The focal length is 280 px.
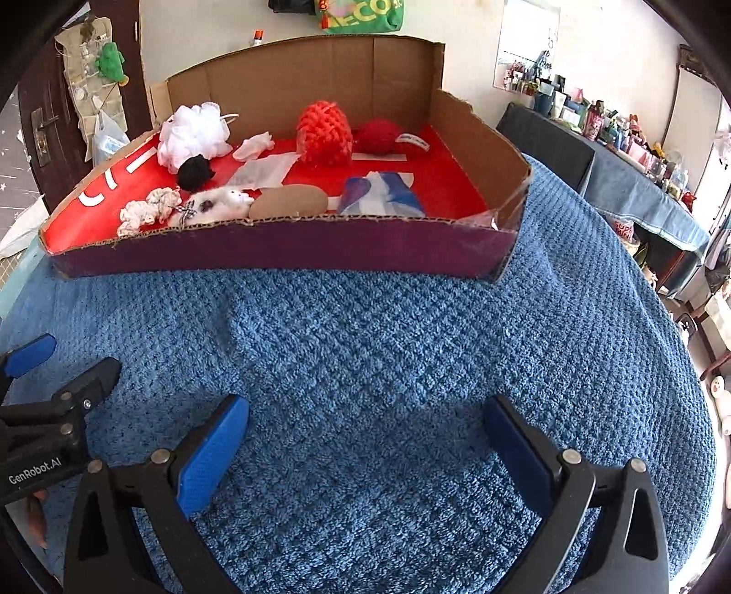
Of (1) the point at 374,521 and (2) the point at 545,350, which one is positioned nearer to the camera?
(1) the point at 374,521

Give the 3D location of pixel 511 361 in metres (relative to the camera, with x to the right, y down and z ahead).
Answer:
(0.068, 0.021, 0.117)

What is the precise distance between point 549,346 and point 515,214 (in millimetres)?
69

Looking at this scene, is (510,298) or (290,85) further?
(290,85)

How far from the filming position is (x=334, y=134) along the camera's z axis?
7.92 inches

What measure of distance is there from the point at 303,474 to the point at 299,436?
15mm

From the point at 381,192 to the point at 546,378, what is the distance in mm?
139

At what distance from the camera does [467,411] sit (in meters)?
0.10

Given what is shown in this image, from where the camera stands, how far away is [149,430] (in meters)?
0.09

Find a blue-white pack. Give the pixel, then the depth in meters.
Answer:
[381,197], 0.156 meters

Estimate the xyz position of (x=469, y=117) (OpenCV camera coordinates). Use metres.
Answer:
(0.071, -0.138, 0.147)

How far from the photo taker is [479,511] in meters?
0.08

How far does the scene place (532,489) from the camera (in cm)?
6.2

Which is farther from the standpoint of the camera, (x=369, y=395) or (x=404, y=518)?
(x=369, y=395)

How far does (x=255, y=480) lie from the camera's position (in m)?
0.09

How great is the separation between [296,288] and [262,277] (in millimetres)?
22

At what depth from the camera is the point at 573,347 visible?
0.12 m

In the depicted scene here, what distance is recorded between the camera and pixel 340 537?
74 mm
